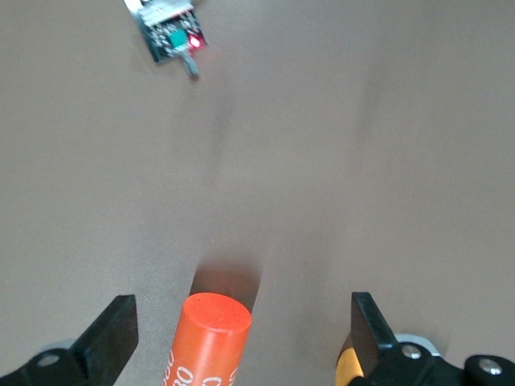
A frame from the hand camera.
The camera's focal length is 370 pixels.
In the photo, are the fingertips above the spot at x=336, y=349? Yes
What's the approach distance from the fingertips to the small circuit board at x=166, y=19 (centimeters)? Approx. 7.0 cm
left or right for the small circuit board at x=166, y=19 Left
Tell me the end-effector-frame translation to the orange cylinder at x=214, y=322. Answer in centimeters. Left by 2.3 cm, down by 3.9 cm and forward by 5.4 cm
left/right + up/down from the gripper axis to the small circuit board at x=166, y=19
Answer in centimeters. Left by 5.2 cm and up by 14.6 cm
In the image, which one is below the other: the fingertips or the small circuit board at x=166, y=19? The fingertips
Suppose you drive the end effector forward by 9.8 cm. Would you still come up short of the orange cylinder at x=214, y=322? No
